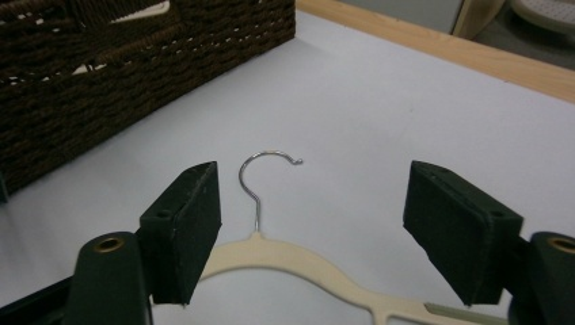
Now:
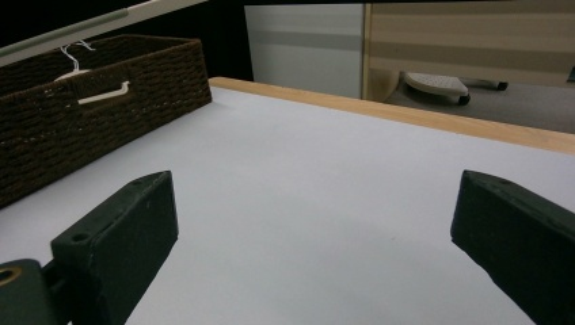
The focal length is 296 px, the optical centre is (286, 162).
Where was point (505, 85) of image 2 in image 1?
out of view
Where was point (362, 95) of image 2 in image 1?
[455, 26]
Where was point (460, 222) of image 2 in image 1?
on the gripper
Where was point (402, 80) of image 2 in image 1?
[506, 5]
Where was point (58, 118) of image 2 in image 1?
[54, 68]
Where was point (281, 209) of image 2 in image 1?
out of view
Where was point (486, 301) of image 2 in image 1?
out of view
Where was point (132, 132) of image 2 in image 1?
[176, 87]
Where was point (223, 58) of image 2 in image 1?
out of view
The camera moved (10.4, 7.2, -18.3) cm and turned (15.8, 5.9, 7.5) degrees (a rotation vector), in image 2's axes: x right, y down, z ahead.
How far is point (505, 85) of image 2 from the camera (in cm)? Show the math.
Match in image 1: out of view, so can't triangulate
Depth ≈ 181.4 cm
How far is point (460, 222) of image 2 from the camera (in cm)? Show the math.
Match in image 1: it moves with the camera, so can't triangulate
Depth ≈ 9.2 cm
